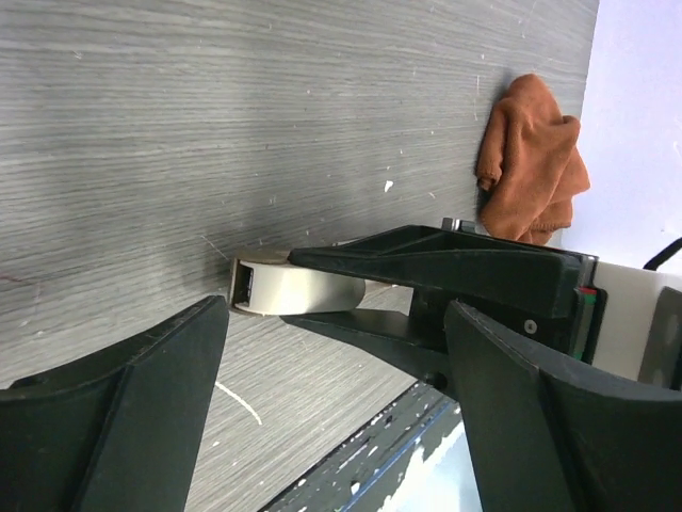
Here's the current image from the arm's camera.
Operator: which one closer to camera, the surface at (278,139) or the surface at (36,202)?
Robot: The surface at (36,202).
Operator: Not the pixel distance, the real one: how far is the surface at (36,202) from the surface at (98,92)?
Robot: Roughly 46 millimetres.
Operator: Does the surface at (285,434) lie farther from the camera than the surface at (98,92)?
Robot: Yes.
